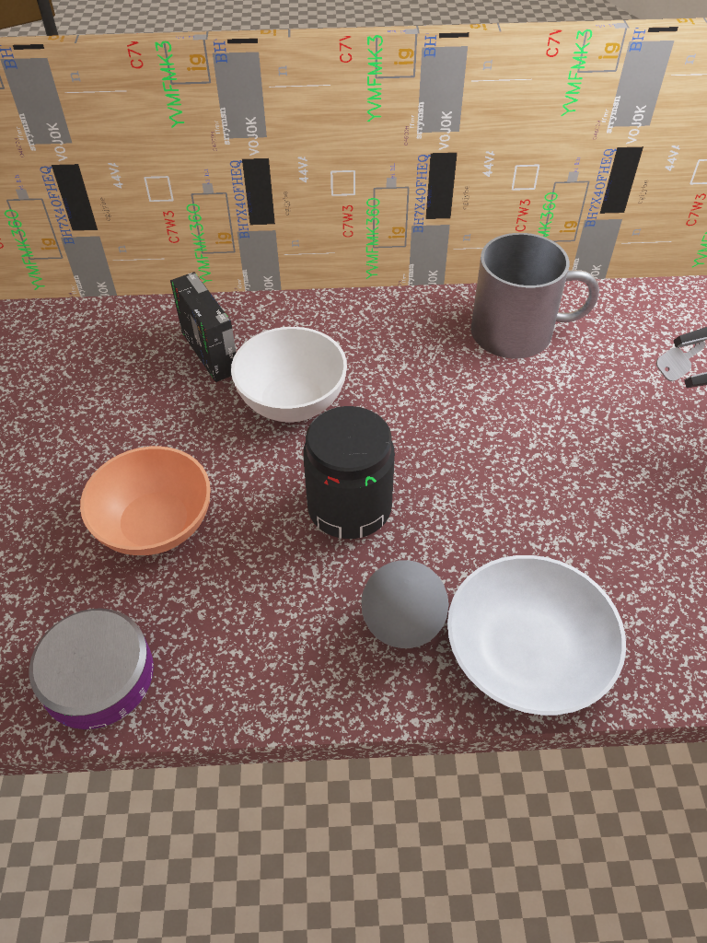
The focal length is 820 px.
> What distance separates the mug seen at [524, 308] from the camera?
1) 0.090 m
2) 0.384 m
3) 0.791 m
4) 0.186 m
3
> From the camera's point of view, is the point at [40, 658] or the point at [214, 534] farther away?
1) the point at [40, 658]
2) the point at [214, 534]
2
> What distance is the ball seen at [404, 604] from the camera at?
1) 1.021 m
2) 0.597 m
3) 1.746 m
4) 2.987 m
2
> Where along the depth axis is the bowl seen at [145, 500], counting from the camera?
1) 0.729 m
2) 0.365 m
1
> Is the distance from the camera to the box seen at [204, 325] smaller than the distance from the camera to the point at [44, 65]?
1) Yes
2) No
1
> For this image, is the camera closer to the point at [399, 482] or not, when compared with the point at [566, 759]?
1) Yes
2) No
1
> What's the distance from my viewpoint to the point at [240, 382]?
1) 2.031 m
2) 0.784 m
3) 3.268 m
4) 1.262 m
2
